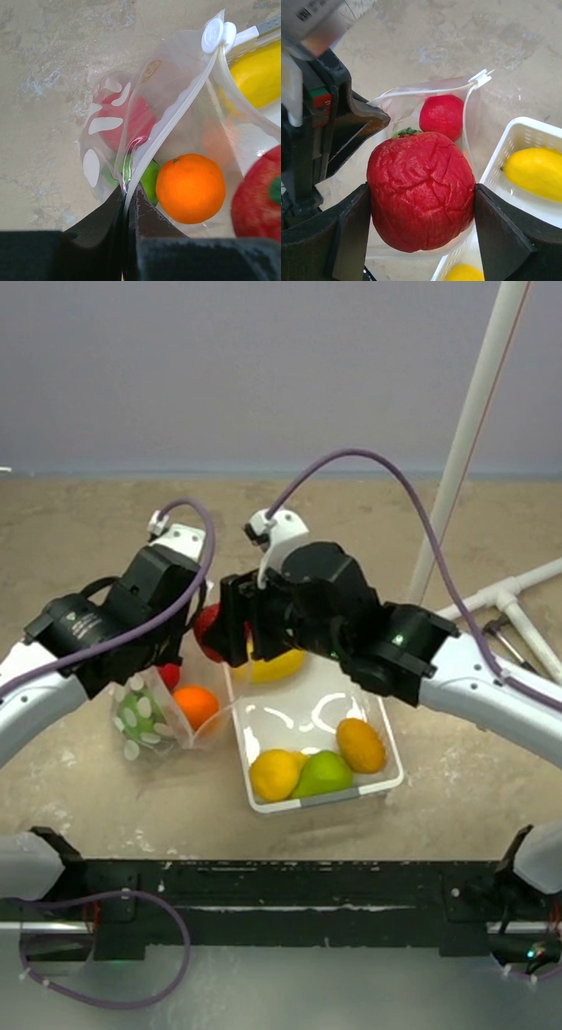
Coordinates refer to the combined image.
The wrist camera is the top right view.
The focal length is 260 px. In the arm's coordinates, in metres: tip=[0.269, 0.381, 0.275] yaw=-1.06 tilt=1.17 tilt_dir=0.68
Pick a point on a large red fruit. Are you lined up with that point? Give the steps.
Large red fruit: pixel (420, 176)
Spot straight below the gripper: (423, 188)
Gap right in the image: about 0.009 m
Gap up in the image: about 0.001 m
Image right, in the arm's axes = (cos(yaw), sin(yaw)) = (cos(-1.06), sin(-1.06)) = (0.489, -0.872)
Image up, in the arm's axes = (-sin(yaw), cos(yaw)) = (0.872, 0.489)
Move = gap right * image right + gap up * image up = 0.009 * (0.489, -0.872) + 0.001 * (0.872, 0.489) = (0.005, -0.007) m
Target = tip + move = (0.269, 0.381) + (0.005, -0.007) = (0.274, 0.374) m
Length of the move = sqrt(0.005^2 + (-0.007)^2) = 0.009 m
Lined up (within 0.02 m)? 0.009 < 0.02, so yes
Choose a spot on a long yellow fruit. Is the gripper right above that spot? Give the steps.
Long yellow fruit: pixel (555, 173)
Spot straight below the gripper: (423, 188)
Gap right in the image: about 0.091 m
Gap up in the image: about 0.040 m
Image right, in the arm's axes = (cos(yaw), sin(yaw)) = (cos(-1.06), sin(-1.06)) = (0.489, -0.872)
Image up, in the arm's axes = (-sin(yaw), cos(yaw)) = (0.872, 0.489)
Move = gap right * image right + gap up * image up = 0.091 * (0.489, -0.872) + 0.040 * (0.872, 0.489) = (0.079, -0.060) m
Target = tip + move = (0.269, 0.381) + (0.079, -0.060) = (0.348, 0.321) m
Length of the move = sqrt(0.079^2 + (-0.060)^2) = 0.099 m
Lined up (within 0.02 m)? 0.099 >= 0.02, so no
